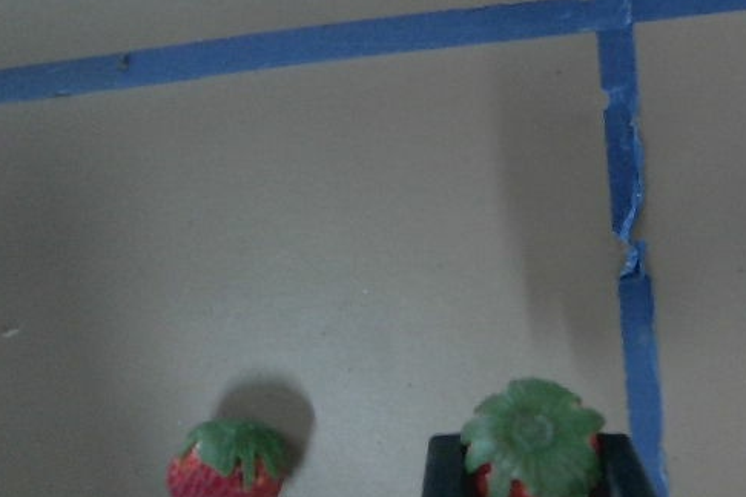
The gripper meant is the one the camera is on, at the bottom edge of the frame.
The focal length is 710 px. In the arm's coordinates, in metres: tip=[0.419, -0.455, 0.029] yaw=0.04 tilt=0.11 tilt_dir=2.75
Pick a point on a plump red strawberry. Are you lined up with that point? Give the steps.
Plump red strawberry: pixel (224, 474)
Spot straight below the gripper: (529, 479)
Gap right in the picture ≈ -0.081 m
Gap up in the picture ≈ -0.009 m
Picture right, in the arm's axes = (cos(yaw), sin(yaw)) = (cos(0.04), sin(0.04)) = (0.999, 0.040)
Picture up, in the arm's axes = (-sin(yaw), cos(yaw)) = (-0.040, 0.999)
Move = gap right × picture right + gap up × picture up = -0.081 × (0.999, 0.040) + (-0.009) × (-0.040, 0.999) = (-0.081, -0.012) m
New position = tip + move = (0.419, -0.455) + (-0.081, -0.012) = (0.338, -0.467) m
Length of the move = √((-0.081)² + (-0.012)²) = 0.082 m
Lined up (within 0.02 m)? 0.082 ≥ 0.02, so no
